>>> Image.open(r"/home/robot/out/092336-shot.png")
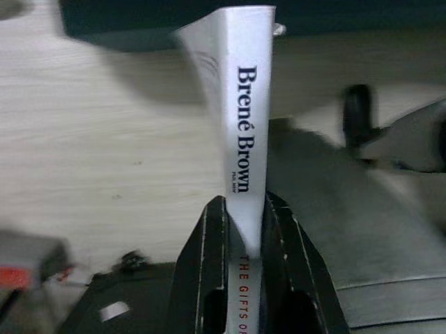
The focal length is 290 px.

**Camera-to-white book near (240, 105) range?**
approximately 7.5 centimeters

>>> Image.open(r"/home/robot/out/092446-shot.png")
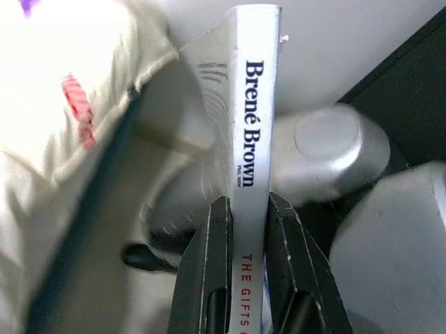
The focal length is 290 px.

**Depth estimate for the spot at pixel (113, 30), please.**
approximately 43.1 centimeters

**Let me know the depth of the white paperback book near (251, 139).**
approximately 8.2 centimeters

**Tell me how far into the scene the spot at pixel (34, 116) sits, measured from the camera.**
approximately 30.5 centimeters

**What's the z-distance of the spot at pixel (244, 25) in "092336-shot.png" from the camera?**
approximately 6.8 centimeters

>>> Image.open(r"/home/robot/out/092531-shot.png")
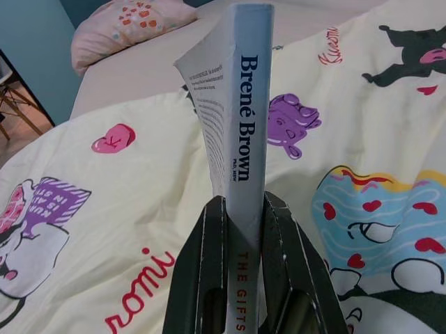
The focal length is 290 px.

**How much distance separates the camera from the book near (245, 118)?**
approximately 8.1 centimeters

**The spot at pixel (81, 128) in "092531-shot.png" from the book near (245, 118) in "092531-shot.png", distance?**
approximately 50.5 centimeters

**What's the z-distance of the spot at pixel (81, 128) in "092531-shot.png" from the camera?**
approximately 50.8 centimeters

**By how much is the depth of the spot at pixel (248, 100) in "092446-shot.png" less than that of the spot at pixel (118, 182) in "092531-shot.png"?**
29.4 centimeters

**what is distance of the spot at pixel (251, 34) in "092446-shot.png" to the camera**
approximately 7.5 centimeters

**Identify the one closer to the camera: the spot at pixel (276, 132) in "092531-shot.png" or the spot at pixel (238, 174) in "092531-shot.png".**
the spot at pixel (238, 174) in "092531-shot.png"

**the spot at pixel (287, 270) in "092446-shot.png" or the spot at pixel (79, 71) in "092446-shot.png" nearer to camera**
the spot at pixel (287, 270) in "092446-shot.png"

